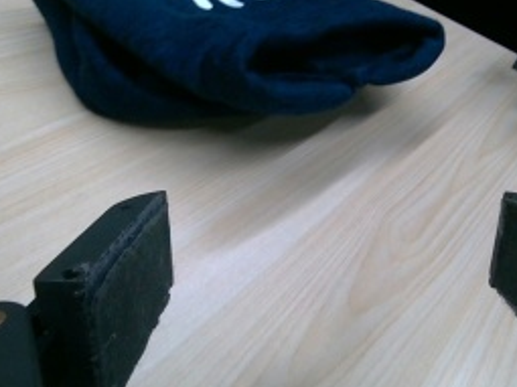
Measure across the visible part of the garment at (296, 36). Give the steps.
Actual span ≈ 21.6 cm
Edge pixels: (53, 36), (442, 36)
Span in pixels = 442 − 53 = 389 px
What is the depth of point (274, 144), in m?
0.235
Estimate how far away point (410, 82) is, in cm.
32.1
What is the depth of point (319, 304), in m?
0.174
